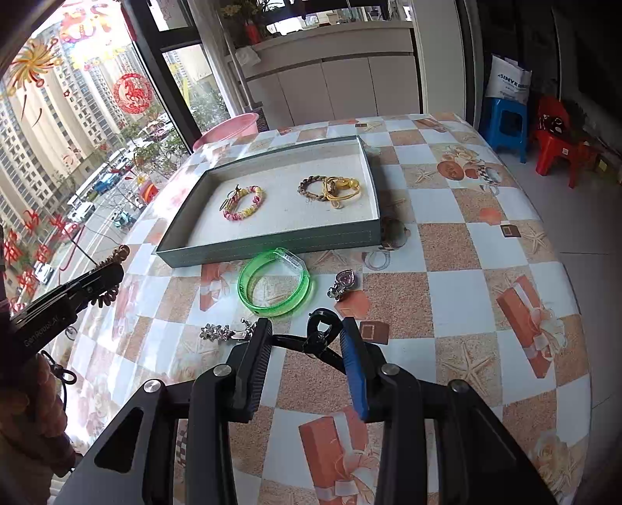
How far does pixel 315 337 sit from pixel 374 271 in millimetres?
127

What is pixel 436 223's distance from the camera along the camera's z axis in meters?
0.239

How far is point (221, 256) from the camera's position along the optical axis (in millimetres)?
278

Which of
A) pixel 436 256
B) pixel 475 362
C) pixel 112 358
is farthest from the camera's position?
pixel 112 358

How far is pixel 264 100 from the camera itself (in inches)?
51.45

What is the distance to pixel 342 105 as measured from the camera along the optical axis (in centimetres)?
128.3

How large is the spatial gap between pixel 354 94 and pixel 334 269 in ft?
4.813

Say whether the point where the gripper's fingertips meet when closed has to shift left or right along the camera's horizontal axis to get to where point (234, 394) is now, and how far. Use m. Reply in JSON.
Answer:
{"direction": "left", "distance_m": 0.024}

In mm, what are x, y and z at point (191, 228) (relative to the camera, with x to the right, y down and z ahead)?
(-182, -60, 353)

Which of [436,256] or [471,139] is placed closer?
[436,256]

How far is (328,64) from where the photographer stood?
105.1cm

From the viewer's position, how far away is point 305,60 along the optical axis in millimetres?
1050

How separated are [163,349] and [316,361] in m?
0.180

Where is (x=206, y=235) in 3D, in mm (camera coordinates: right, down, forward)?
(-145, -44, 329)

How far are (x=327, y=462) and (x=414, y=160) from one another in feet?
1.296

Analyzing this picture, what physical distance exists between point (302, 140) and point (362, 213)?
0.277m

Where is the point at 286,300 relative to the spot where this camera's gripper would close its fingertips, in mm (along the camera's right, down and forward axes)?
(-17, -5, 85)

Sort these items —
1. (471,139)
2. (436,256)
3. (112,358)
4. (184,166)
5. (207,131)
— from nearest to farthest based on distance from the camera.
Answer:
(436,256) < (112,358) < (471,139) < (184,166) < (207,131)

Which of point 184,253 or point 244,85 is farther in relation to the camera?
point 244,85

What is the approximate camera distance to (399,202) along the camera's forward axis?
27.4 cm

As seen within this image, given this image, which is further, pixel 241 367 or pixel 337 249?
pixel 337 249

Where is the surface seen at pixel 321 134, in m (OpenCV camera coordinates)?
(0.035, -0.277, 0.451)

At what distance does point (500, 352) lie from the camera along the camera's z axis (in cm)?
14.1

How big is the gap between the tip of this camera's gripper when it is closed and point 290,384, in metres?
0.082

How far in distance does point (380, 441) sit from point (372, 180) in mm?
262

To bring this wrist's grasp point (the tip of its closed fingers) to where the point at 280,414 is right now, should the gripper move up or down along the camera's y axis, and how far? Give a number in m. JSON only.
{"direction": "down", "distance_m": 0.084}

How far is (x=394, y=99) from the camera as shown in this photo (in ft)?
3.806
